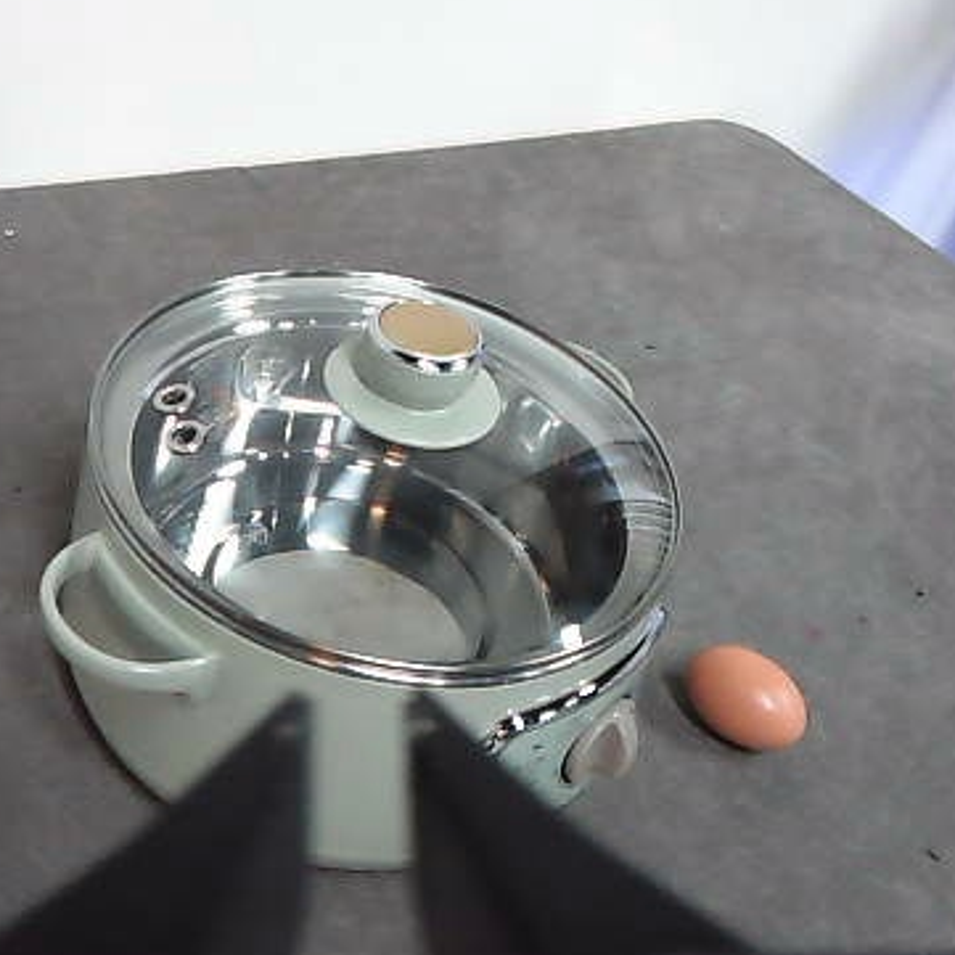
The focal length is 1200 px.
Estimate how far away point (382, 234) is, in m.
0.866
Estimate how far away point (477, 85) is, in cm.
98.0
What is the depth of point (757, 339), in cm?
86.0
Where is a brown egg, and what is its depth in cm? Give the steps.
Location: (747, 697)
Opposite edges: (726, 739), (766, 658)
Span in the image = √((766 - 726)² + (739 - 658)²) = 90 px
Real span ≈ 4.3 cm
Distance from the camera = focal length × real span / span in the image = 1200 × 4.3 / 90 = 57.3 cm
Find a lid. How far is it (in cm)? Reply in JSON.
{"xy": [366, 533], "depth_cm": 58.2}
